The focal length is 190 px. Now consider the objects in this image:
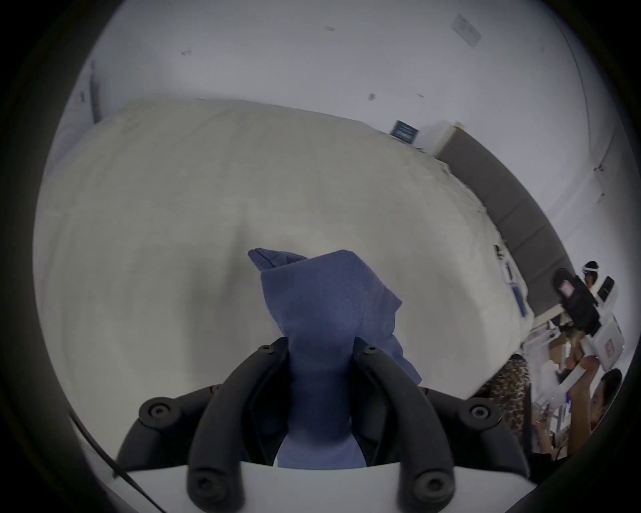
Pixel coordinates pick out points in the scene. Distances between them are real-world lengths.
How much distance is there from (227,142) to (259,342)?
0.446 meters

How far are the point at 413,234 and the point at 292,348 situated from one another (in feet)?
1.323

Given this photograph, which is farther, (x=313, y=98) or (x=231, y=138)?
(x=313, y=98)

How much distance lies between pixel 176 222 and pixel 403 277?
396 mm

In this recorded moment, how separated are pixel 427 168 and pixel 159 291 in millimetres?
1034

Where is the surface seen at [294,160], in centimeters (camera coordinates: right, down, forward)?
(-6.1, -22.8, 40.6)

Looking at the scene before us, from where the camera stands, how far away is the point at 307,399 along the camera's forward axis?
0.083 metres

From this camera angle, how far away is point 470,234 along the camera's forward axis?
1.789ft

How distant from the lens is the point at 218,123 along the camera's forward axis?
0.425 metres

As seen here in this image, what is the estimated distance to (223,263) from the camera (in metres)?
0.229

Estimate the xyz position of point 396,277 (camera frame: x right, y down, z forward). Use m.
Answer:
(0.136, 0.037, 0.322)

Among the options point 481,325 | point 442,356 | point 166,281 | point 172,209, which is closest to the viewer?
point 166,281

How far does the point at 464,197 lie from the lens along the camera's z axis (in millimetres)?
730

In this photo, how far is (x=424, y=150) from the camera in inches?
42.43

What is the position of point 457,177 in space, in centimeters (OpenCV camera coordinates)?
(81.3, -47.3, 87.3)

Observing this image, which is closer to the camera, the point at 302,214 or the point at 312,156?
the point at 302,214

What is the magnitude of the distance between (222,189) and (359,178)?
1.084ft

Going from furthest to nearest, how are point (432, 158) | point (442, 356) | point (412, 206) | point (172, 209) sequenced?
point (432, 158) > point (412, 206) > point (442, 356) > point (172, 209)

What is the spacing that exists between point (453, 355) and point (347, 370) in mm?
325

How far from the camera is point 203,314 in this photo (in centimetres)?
18.9

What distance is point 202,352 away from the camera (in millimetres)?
167

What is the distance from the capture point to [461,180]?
0.852 m

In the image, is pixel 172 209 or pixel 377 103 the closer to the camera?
pixel 172 209
